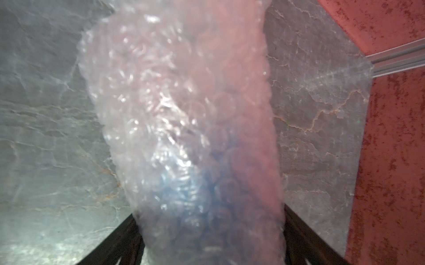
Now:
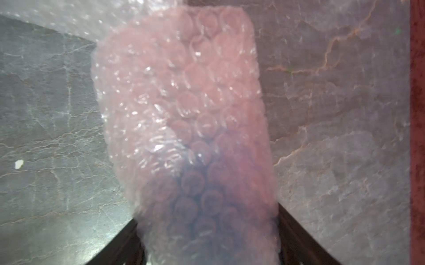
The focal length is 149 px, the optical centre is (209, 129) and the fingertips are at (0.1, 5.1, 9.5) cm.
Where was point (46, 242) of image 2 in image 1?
out of view
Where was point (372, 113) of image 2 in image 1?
[333, 178]
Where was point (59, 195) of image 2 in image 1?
[10, 179]
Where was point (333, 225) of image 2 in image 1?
out of view
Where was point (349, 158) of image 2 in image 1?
[311, 212]
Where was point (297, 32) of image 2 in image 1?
[299, 94]
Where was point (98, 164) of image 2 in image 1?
[80, 154]
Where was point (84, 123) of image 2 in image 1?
[81, 102]
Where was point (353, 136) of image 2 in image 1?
[318, 193]
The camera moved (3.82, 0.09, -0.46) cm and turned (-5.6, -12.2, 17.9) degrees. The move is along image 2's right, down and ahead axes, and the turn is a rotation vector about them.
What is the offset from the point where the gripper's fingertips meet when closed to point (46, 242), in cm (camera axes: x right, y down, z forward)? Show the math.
In image 1: out of view, so can't triangulate
Estimated depth ≈ 12.6 cm
Right of the camera ≈ -13.8 cm
Down from the camera ≈ 8.9 cm
From the fingertips = (right, down, depth) - fingertips = (-13.8, 8.9, 12.6) - (0.1, 5.1, 9.5) = (-13.9, 3.8, 3.1) cm
Would closing now pinch that exact spot? no
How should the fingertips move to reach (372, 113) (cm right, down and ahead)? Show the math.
In image 1: (333, 178)
Lens distortion: small
Without the rotation = (333, 178) rotated by (5.6, 12.2, -17.9) degrees = (406, 118)
Disparity in x = 406 - 372 = 34 px
Pixels from centre = 406 - 209 = 197 px
Depth = (focal length × move right - pixels from centre × move ahead) / disparity = (149 × 3.82 - 197 × (-0.46)) / 34 = (569.18 - (-90.62)) / 34 = 659.8 / 34 = 19.4 cm
Right of the camera = (x - centre x) × depth / focal length = (372 - 209) × 19.4 / 149 = 21.2 cm
Down from the camera = (y - centre y) × depth / focal length = (113 - 129) × 19.4 / 149 = -2.1 cm
From the fingertips = (right, down, depth) - fingertips = (21.2, -2.1, 19.4) - (0.1, 5.1, 9.5) = (21.1, -7.2, 9.9) cm
Would closing now pinch that exact spot? no
